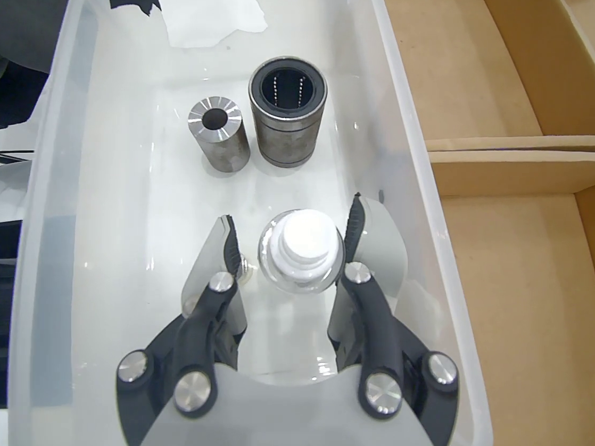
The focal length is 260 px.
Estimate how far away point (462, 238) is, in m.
0.21
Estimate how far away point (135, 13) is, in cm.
17.5
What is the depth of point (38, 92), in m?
0.40
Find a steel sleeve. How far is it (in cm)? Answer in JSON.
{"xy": [219, 135], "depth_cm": 17.6}
